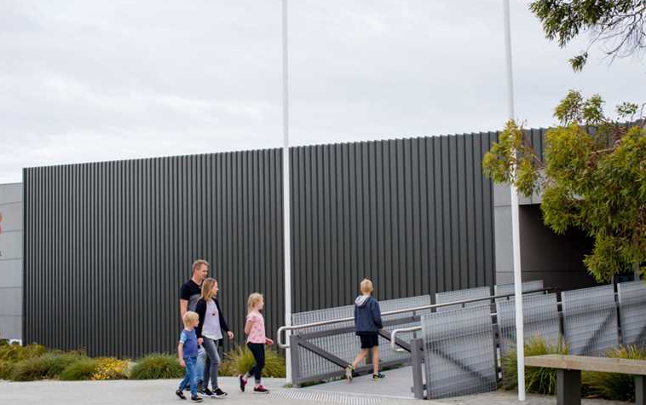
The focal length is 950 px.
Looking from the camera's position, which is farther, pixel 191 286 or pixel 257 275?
pixel 257 275

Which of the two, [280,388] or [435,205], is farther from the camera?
[435,205]

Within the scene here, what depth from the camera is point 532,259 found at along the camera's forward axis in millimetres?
19700

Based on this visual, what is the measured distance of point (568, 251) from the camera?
20804mm

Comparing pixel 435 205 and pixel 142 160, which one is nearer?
pixel 435 205

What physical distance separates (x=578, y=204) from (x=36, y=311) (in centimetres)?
2047

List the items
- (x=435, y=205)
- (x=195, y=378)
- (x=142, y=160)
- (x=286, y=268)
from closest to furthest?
(x=195, y=378) → (x=286, y=268) → (x=435, y=205) → (x=142, y=160)

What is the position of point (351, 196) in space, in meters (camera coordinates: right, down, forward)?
(0.67, -0.14, 22.33)

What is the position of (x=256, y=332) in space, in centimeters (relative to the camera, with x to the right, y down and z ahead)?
(-92, 182, 1332)

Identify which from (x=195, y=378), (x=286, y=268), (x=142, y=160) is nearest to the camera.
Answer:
(x=195, y=378)

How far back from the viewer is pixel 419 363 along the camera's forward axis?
12571 millimetres

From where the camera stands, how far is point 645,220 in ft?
36.0

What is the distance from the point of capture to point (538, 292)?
18799 millimetres

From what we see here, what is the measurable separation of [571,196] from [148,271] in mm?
16309

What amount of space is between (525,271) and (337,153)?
5.47m

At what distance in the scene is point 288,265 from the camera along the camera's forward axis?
15012 mm

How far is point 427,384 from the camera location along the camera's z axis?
1264cm

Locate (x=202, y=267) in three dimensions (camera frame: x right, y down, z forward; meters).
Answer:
(-1.67, 0.90, 13.21)

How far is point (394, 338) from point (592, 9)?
514 centimetres

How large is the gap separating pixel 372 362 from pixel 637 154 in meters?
6.78

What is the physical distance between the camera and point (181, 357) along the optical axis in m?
12.5

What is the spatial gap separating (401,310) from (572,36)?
5.30 metres

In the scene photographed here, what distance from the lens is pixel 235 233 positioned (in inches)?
947
